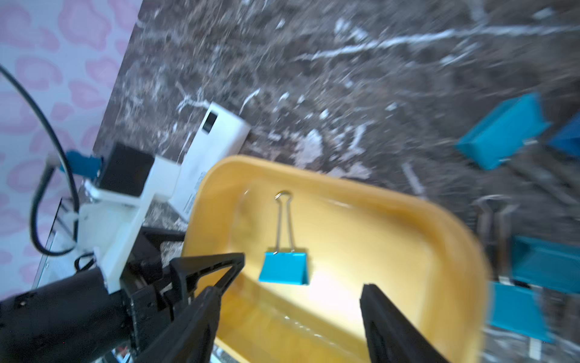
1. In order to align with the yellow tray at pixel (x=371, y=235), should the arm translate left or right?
right
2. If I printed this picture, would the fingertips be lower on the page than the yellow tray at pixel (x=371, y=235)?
yes
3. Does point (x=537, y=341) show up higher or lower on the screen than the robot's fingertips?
lower
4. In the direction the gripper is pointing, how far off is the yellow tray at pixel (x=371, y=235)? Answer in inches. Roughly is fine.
4
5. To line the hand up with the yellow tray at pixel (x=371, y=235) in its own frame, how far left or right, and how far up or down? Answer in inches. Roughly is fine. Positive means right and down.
3, 2
